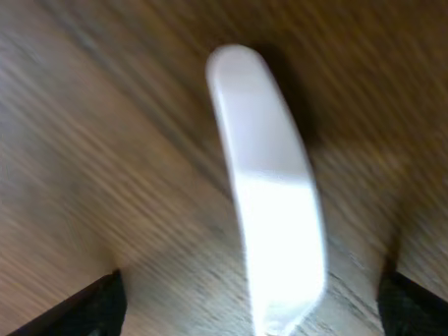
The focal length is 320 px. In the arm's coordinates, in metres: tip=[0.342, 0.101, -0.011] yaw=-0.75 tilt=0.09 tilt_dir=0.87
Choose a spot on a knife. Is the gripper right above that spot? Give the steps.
Knife: at (268, 206)
Going straight down, the gripper lands at: (252, 290)
Gap right in the image ≈ 0.005 m
Gap up in the image ≈ 0.029 m
Image right, in the arm's axes = (cos(yaw), sin(yaw)) = (cos(-0.75), sin(-0.75)) = (0.732, -0.682)
Image up, in the arm's axes = (-sin(yaw), cos(yaw)) = (0.682, 0.732)
Move = gap right × image right + gap up × image up = 0.005 × (0.732, -0.682) + 0.029 × (0.682, 0.732) = (0.023, 0.018) m
Target = tip + move = (0.342, 0.101) + (0.023, 0.018) = (0.365, 0.119) m
Length of the move = √(0.023² + 0.018²) = 0.029 m
Lined up (within 0.02 m)? 0.029 ≥ 0.02, so no
